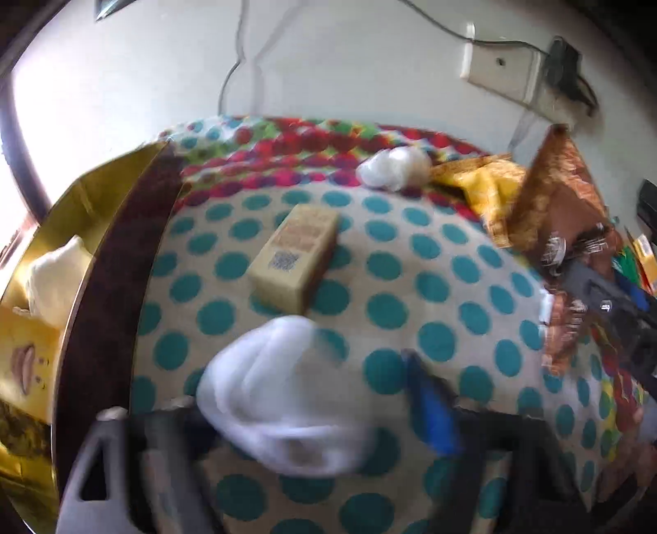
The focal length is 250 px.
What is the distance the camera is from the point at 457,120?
0.233 metres

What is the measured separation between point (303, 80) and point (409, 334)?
1.063 ft

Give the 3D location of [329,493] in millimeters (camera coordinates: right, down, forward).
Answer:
(2, 92, 83)

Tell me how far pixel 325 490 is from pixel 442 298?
0.126m

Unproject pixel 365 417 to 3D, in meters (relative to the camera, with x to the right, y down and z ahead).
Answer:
(0.019, 0.063, 0.105)

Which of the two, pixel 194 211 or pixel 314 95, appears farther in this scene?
pixel 314 95

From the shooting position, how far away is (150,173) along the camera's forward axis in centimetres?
15.2

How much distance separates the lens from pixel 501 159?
0.195 m

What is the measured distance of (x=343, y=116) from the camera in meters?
0.278

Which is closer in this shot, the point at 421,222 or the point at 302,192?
the point at 421,222

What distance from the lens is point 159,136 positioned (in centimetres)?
27.2

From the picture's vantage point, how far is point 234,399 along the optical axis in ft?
0.224

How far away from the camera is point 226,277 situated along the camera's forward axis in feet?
0.504

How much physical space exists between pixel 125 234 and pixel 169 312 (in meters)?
0.059

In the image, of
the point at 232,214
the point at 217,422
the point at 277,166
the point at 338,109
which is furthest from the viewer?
the point at 338,109

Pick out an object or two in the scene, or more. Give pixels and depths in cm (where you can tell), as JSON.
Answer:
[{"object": "open box", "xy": [107, 263], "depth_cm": 10.0}, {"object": "small box", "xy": [294, 257], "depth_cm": 12.6}, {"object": "gold box", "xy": [82, 197]}, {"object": "cream tablecloth", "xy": [411, 263], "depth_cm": 16.3}, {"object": "white wad", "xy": [283, 394]}]

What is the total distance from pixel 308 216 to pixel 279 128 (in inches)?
7.13

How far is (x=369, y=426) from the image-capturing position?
0.337 feet
